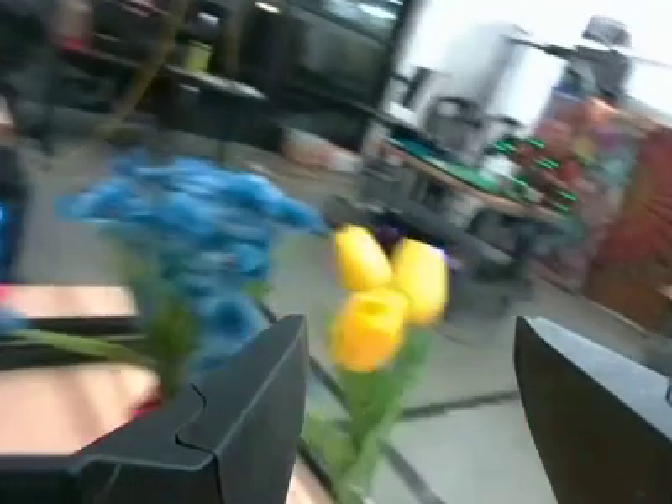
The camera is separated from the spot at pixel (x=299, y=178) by 528.7cm.
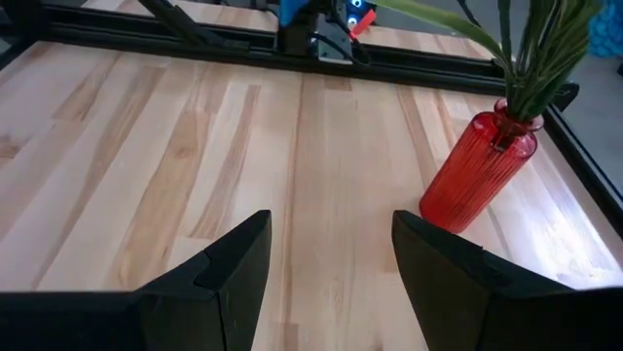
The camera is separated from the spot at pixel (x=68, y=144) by 32.5cm.
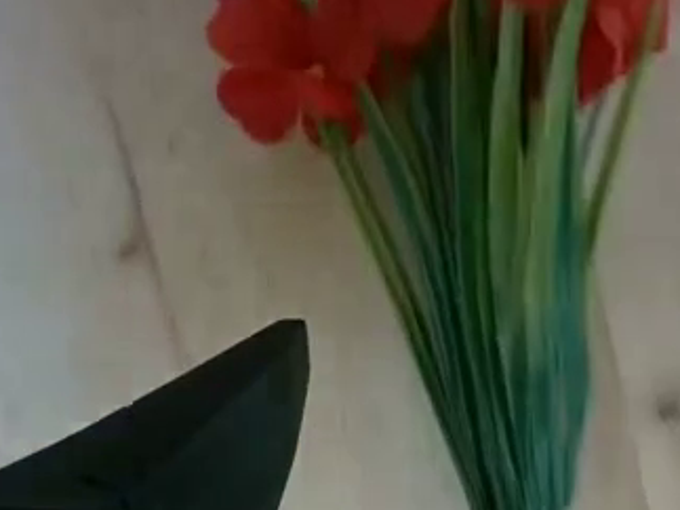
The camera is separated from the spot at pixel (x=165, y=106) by 15.3cm.
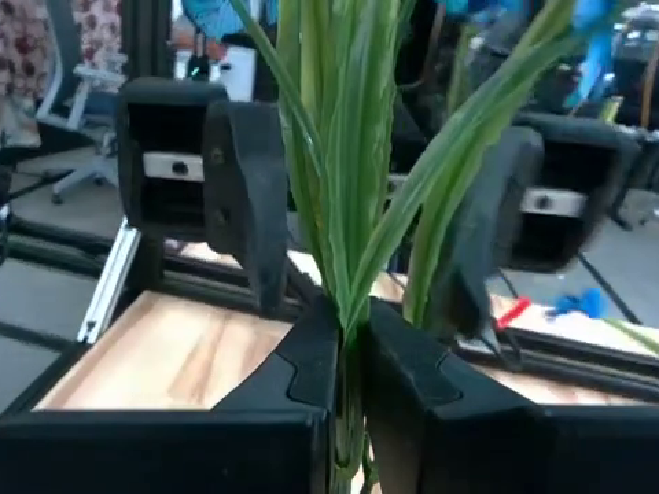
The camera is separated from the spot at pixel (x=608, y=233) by 366.9cm.
